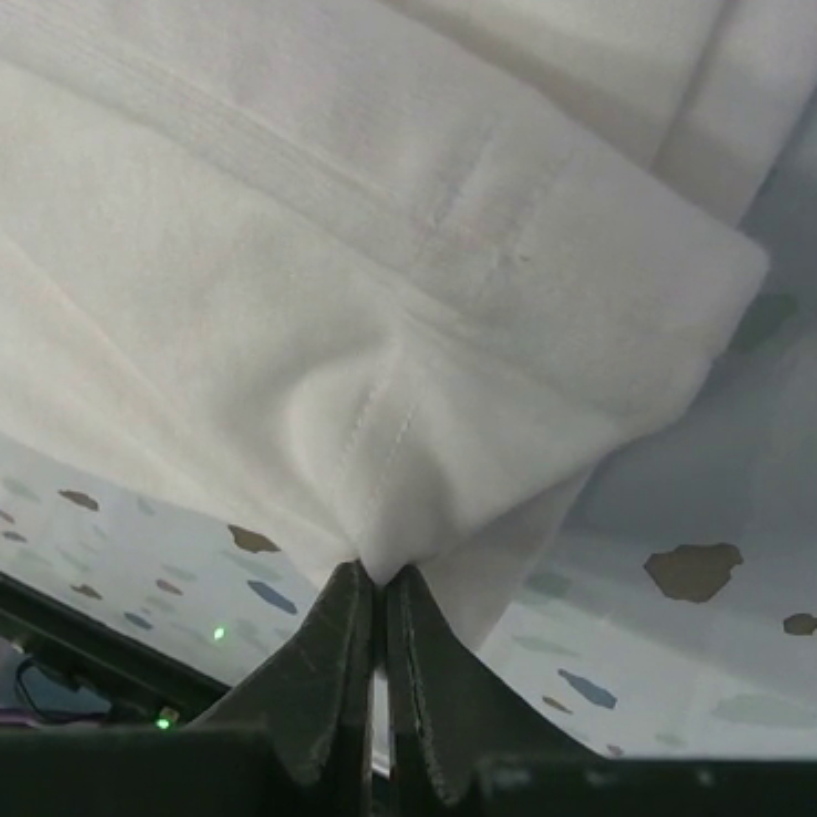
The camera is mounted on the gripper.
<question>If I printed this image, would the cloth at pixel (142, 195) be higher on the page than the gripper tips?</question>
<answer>yes</answer>
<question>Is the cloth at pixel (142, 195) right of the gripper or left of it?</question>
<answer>left</answer>
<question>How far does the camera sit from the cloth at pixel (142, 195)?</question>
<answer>about 4.5 in</answer>
